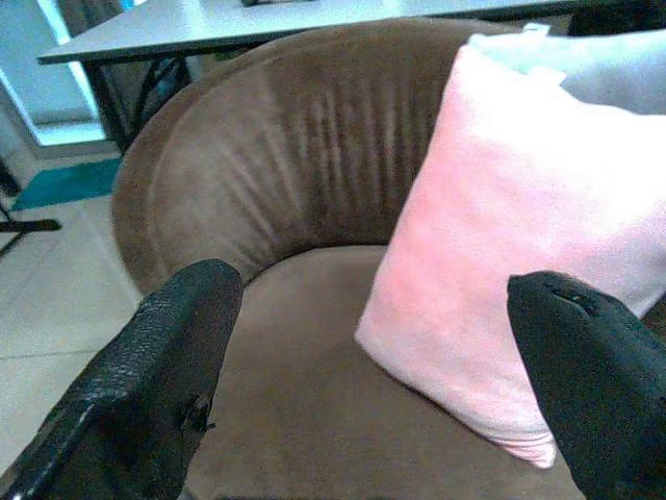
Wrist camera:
What's farther from the viewpoint: the surface at (249, 365) or the surface at (333, 75)?

The surface at (333, 75)

Which one is farther, camera-wise: the surface at (230, 218) or the surface at (623, 397)?

The surface at (230, 218)

From this vantage point, how far off is the surface at (256, 351)?

~24.8 in

